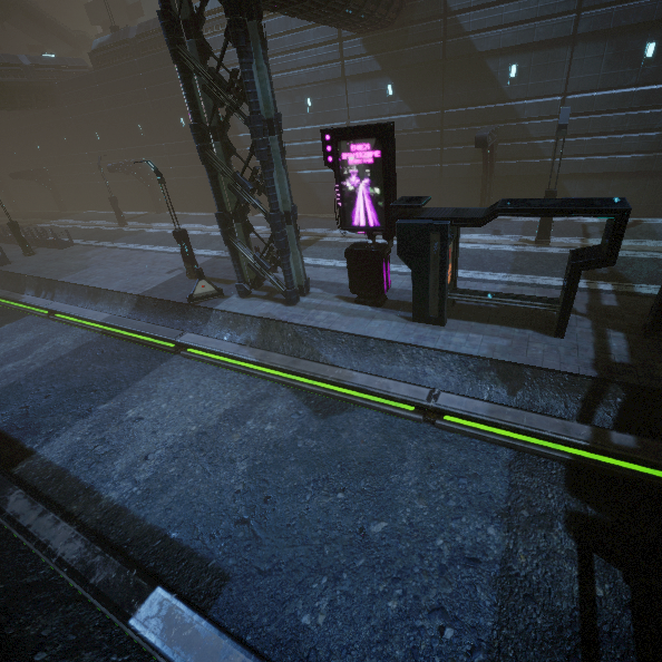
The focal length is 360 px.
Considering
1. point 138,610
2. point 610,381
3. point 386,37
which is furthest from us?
point 386,37

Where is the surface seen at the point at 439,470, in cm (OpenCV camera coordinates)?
(259, 331, 847)

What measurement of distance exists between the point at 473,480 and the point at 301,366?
584cm

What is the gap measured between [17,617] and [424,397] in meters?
9.28

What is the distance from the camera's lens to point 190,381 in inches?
504

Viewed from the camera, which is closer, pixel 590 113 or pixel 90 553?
pixel 90 553

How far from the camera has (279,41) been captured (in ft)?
72.7

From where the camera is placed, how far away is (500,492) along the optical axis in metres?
7.82

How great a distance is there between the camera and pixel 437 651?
577 cm

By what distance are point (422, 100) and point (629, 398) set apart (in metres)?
19.0

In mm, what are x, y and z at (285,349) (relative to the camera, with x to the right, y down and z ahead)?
(-1649, 666, 13245)

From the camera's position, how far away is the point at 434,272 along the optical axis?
36.0 ft

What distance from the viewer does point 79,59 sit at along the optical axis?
35.7 meters

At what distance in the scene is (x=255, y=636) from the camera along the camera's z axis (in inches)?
247

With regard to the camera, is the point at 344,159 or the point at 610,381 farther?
the point at 344,159

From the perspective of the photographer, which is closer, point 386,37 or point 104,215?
point 386,37

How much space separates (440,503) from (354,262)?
8200 mm

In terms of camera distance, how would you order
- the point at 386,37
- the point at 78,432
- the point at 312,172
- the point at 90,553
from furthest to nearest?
the point at 312,172 → the point at 386,37 → the point at 78,432 → the point at 90,553

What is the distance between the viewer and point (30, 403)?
42.4ft

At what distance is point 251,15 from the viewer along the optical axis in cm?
1026

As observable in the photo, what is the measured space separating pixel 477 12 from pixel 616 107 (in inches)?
320

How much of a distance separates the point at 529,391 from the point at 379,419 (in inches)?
163

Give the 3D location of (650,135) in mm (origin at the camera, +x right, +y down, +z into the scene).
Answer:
(15107, -9254, 16216)
